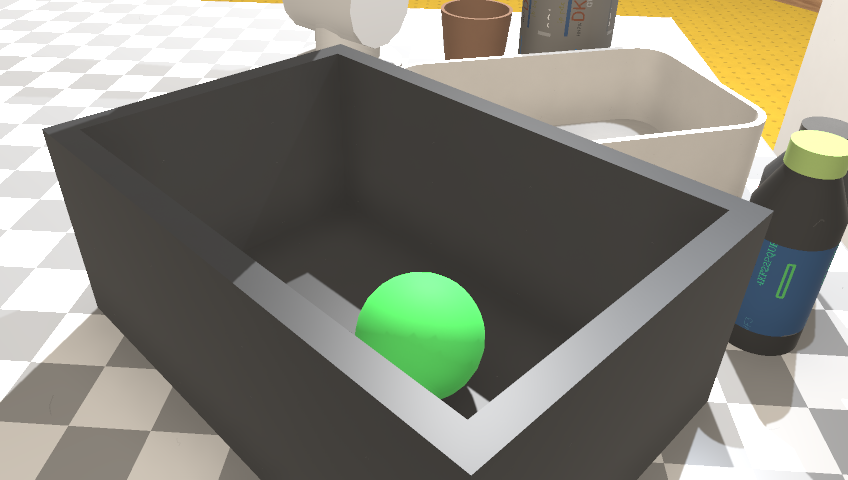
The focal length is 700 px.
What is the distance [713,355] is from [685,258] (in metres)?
0.09

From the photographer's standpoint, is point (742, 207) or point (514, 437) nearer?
point (514, 437)

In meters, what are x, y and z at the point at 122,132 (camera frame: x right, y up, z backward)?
(-0.164, 0.059, -0.384)

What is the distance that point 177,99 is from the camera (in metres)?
0.40

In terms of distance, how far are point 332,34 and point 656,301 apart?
19.61 inches

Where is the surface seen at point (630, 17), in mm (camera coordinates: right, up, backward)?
(280, 302, -955)

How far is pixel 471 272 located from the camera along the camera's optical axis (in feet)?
1.50

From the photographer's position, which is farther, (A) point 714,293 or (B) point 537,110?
(B) point 537,110

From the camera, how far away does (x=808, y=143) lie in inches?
14.06

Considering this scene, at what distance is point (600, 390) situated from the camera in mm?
241

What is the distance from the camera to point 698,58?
0.82 m

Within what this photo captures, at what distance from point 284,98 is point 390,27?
0.26 m

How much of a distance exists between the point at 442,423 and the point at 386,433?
0.85 inches

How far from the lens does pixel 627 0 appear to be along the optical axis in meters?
3.64

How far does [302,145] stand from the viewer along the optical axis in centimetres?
47.9

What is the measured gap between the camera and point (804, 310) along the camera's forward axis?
39.1cm

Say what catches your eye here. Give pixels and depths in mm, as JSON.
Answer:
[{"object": "ball", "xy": [425, 330], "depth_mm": 331}]

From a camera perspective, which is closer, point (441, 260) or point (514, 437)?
point (514, 437)
